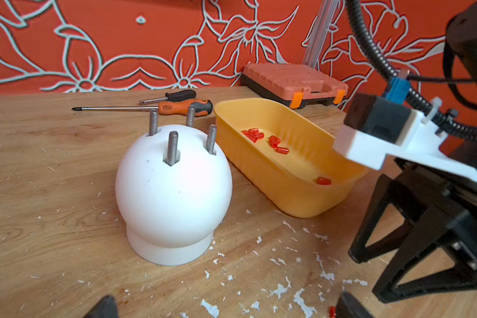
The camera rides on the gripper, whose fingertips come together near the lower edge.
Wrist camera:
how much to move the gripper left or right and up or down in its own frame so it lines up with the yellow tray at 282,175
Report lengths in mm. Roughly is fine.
right: 75, down: 90

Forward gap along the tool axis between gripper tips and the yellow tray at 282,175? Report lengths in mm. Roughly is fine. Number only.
236

